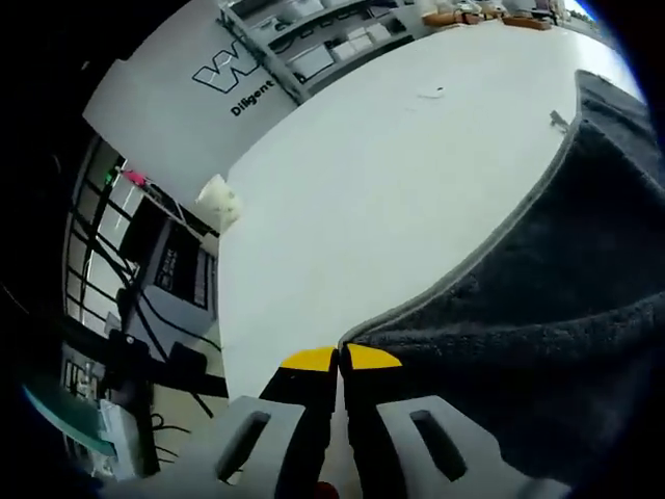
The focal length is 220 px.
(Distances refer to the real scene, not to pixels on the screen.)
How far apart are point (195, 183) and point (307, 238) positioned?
7.816 ft

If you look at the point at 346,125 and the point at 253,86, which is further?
the point at 253,86

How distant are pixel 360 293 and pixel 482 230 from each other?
0.344 ft

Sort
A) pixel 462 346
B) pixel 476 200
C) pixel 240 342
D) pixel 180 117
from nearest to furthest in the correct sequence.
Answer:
pixel 462 346 < pixel 476 200 < pixel 240 342 < pixel 180 117

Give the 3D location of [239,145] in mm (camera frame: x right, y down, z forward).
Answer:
(-1051, -1131, 2015)

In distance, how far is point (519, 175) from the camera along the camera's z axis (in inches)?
5.18

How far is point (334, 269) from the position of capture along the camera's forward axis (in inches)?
7.66

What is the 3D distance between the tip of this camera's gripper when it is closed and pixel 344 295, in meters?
0.052

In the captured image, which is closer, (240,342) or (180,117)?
(240,342)

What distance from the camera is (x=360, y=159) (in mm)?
265

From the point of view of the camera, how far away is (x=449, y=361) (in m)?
0.087

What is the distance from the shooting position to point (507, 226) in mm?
108

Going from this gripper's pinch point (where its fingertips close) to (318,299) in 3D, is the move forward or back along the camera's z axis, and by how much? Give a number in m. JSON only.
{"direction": "forward", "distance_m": 0.063}

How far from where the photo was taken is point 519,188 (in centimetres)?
12.7

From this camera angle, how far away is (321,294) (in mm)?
187

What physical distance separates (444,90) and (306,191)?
0.923 ft

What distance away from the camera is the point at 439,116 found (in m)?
0.226

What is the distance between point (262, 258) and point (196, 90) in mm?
2402

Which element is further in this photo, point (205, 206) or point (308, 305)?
point (205, 206)

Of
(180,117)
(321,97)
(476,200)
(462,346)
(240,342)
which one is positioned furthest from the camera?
(180,117)

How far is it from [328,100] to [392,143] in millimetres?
430

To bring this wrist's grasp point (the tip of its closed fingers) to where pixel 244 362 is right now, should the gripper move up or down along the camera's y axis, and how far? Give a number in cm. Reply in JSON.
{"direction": "down", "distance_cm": 6.8}

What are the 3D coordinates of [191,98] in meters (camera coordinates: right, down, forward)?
(-1.476, -1.540, 1.460)

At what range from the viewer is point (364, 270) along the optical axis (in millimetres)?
176

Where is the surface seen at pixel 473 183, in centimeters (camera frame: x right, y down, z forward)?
(11.6, -5.7, 15.6)

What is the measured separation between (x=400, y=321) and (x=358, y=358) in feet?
0.137

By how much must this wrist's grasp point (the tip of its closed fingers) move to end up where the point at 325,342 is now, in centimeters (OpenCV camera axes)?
(-0.6, 2.1, 3.6)
